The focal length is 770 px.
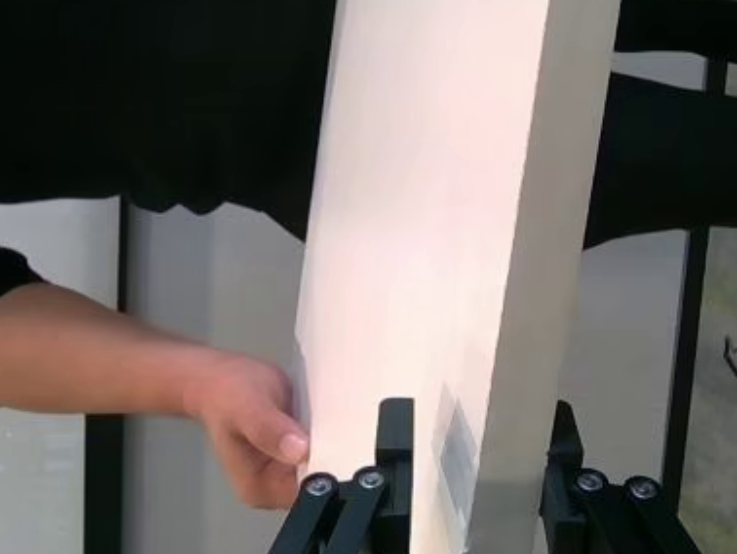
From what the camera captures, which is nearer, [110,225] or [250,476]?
[250,476]

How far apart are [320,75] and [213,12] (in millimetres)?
85

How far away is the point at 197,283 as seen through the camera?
1.181m

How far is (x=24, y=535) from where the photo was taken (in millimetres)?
1188

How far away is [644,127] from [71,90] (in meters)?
0.445

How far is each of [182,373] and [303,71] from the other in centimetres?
22.4

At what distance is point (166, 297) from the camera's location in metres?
1.173

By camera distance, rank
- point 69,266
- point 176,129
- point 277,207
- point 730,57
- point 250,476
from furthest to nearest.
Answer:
point 69,266
point 730,57
point 277,207
point 176,129
point 250,476

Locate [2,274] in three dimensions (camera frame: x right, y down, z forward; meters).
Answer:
(-0.250, -0.003, 0.542)

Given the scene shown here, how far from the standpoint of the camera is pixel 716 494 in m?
1.354

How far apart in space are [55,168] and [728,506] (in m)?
1.248

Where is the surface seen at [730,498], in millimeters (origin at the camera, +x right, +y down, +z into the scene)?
(635, 388, 1318)

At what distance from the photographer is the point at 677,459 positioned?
145.5 cm

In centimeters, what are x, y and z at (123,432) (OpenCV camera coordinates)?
(-36.7, 23.2, 119.6)

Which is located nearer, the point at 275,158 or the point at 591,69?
the point at 591,69

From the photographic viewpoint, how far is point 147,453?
3.979 ft

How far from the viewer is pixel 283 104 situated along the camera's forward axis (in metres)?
0.552

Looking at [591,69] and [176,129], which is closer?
[591,69]

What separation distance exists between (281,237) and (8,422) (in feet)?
1.549

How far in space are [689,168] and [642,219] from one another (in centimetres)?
6.0

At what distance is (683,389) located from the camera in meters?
1.429

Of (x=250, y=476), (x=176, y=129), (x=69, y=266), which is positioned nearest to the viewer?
(x=250, y=476)

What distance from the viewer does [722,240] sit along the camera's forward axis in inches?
52.55
